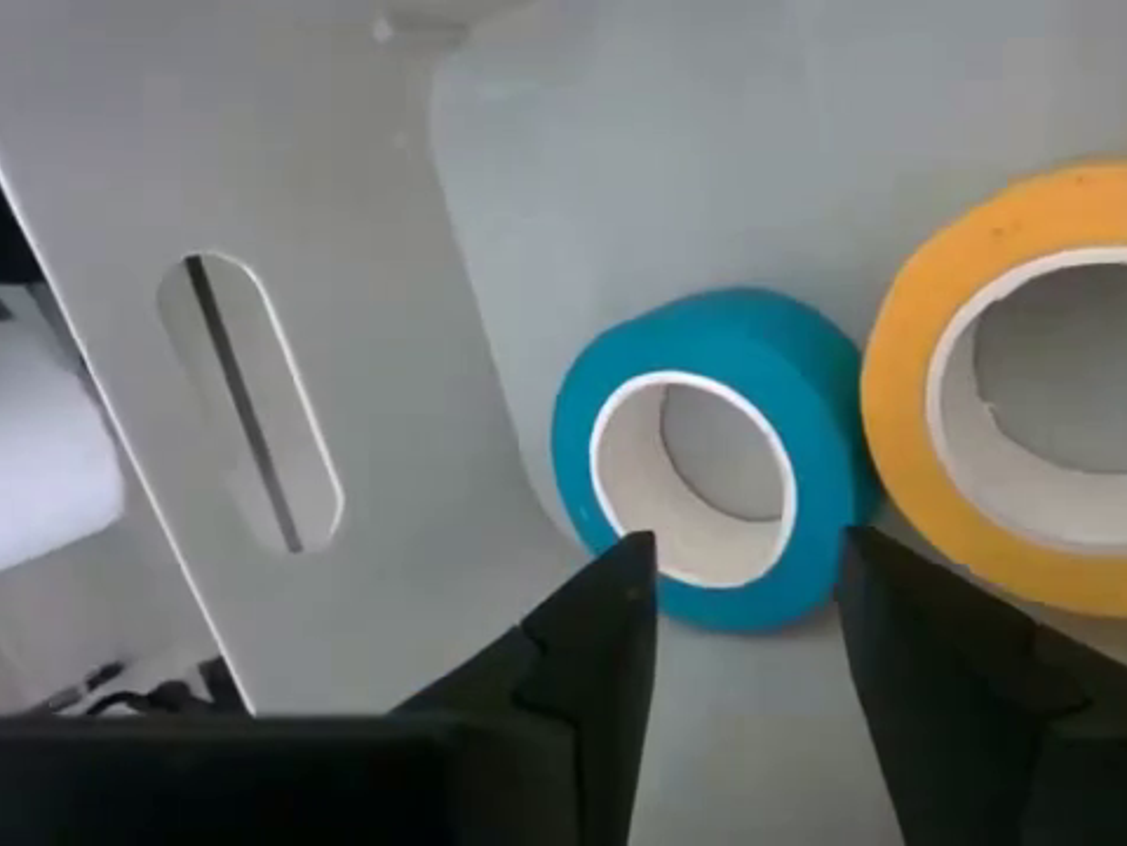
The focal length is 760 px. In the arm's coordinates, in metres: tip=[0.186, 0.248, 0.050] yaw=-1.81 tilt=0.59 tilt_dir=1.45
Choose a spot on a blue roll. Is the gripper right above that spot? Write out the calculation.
Blue roll: pixel (740, 344)
Going straight down, the gripper lands at: (812, 493)
Error right in the picture ≈ -0.015 m
Error up in the picture ≈ 0.023 m
Picture right, in the arm's axes = (cos(yaw), sin(yaw)) = (cos(-1.81), sin(-1.81)) = (-0.237, -0.972)
Picture up, in the arm's axes = (-sin(yaw), cos(yaw)) = (0.972, -0.237)
Move = error right × picture right + error up × picture up = -0.015 × (-0.237, -0.972) + 0.023 × (0.972, -0.237) = (0.026, 0.009) m
Goal = tip + move = (0.186, 0.248) + (0.026, 0.009) = (0.212, 0.257) m
Distance to move = √(0.026² + 0.009²) = 0.028 m
Lined up (within 0.02 m)? 0.028 ≥ 0.02, so no
